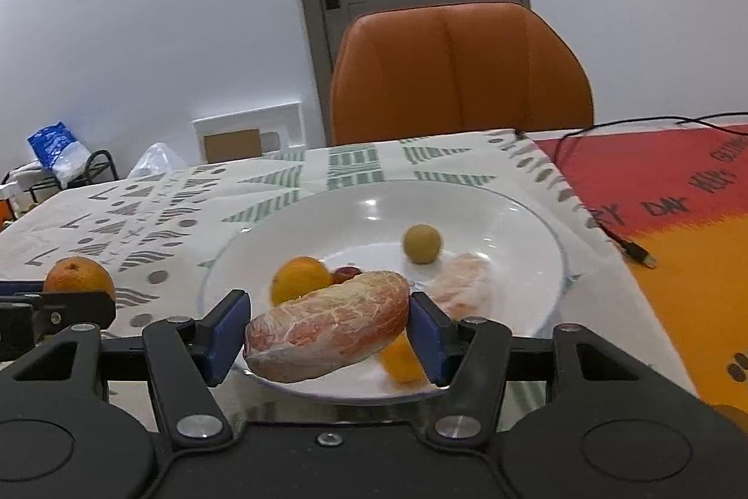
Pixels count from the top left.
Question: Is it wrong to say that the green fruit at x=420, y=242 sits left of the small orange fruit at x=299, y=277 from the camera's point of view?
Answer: Yes

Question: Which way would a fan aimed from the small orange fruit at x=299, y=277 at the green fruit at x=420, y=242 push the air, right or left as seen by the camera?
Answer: Right

